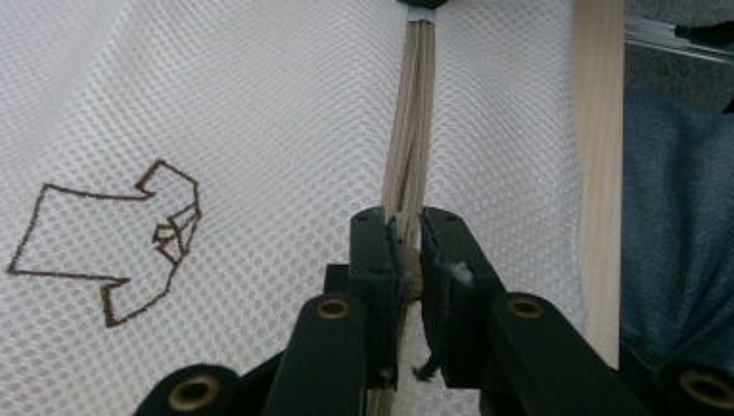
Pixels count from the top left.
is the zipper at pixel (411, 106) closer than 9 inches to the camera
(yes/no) Yes.
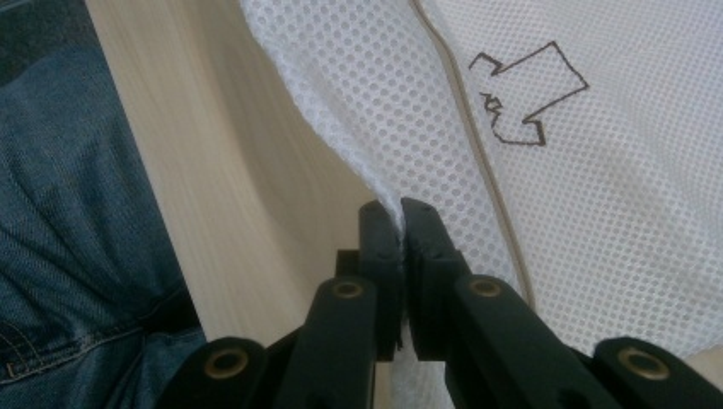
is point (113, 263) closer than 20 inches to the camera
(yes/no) Yes.
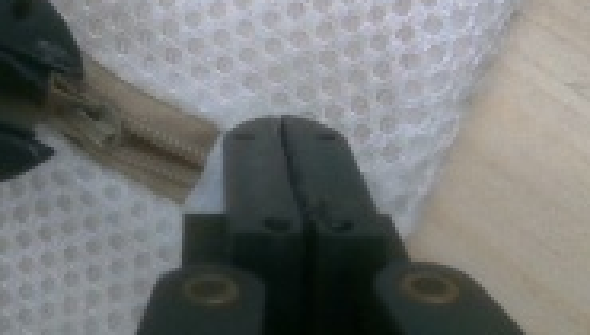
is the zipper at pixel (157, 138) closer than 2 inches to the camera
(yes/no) No.
